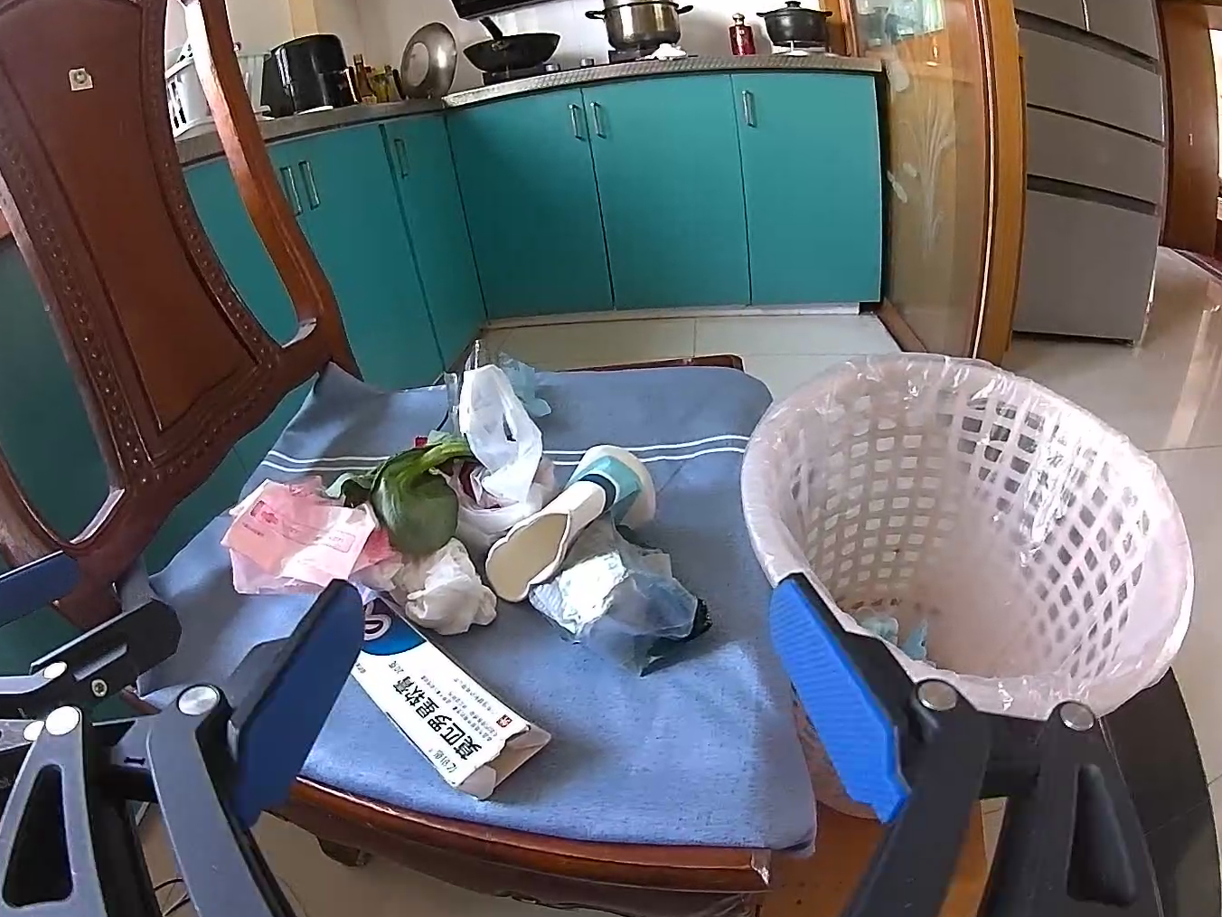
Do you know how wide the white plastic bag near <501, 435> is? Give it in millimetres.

35 millimetres

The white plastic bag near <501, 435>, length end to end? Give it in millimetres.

72 millimetres

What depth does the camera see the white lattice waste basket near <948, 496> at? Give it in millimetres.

355 millimetres

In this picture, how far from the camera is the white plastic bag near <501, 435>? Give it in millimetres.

273 millimetres

